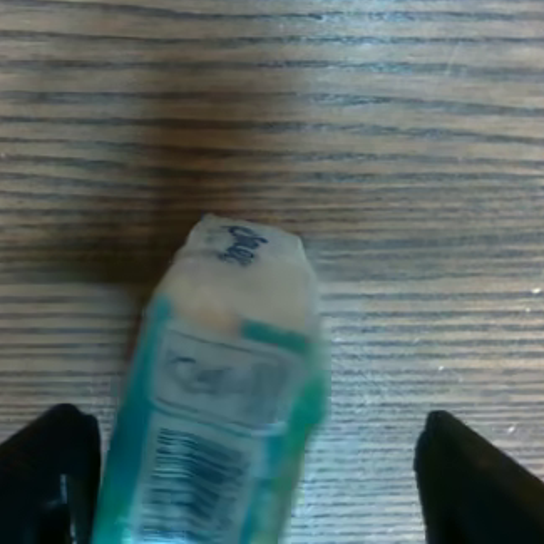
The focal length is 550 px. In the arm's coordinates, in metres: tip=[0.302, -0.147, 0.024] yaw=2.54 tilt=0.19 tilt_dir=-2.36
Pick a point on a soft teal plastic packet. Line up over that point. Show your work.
Soft teal plastic packet: at (226, 390)
Going straight down, the gripper lands at: (247, 436)
Gap right in the image ≈ -0.004 m
Gap up in the image ≈ 0.022 m
Image right, in the arm's axes = (cos(yaw), sin(yaw)) = (cos(2.54), sin(2.54)) = (-0.824, 0.566)
Image up, in the arm's axes = (-sin(yaw), cos(yaw)) = (-0.566, -0.824)
Move = gap right · image right + gap up · image up = -0.004 · (-0.824, 0.566) + 0.022 · (-0.566, -0.824) = (-0.009, -0.020) m
Target = tip + move = (0.302, -0.147) + (-0.009, -0.020) = (0.293, -0.167) m
Length of the move = √((-0.009)² + (-0.020)²) = 0.022 m
Already lined up (within 0.02 m)? 0.022 ≥ 0.02, so no
